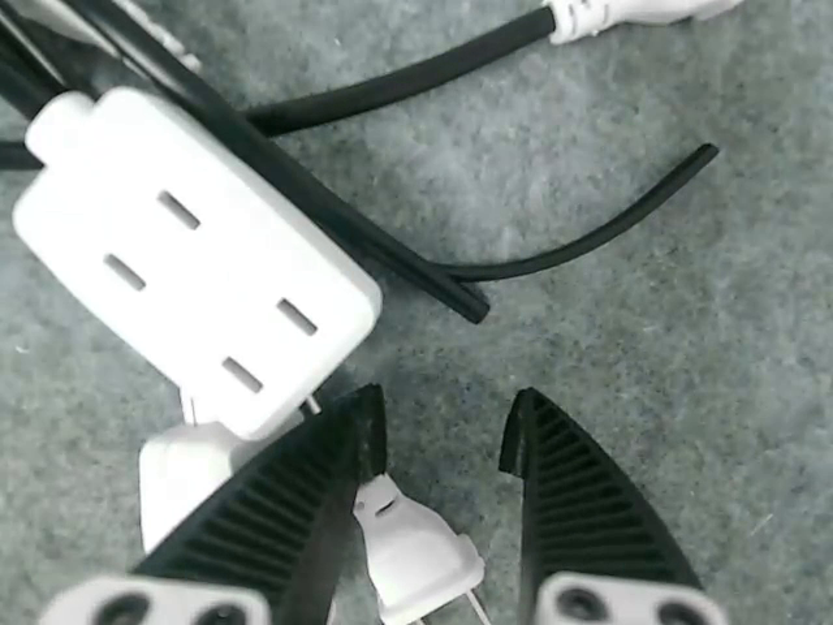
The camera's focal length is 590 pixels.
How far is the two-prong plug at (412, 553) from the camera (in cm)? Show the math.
Physical size ≈ 2.2 cm
Endpoints: (367, 564), (470, 540)
Apparent size = √((470 - 367)² + (564 - 540)²) = 106 px
Depth = focal length · physical size / apparent size = 590 · 2.2 / 106 = 12.2 cm
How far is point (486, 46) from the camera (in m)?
0.113
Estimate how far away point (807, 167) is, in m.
0.137
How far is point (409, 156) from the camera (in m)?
0.125
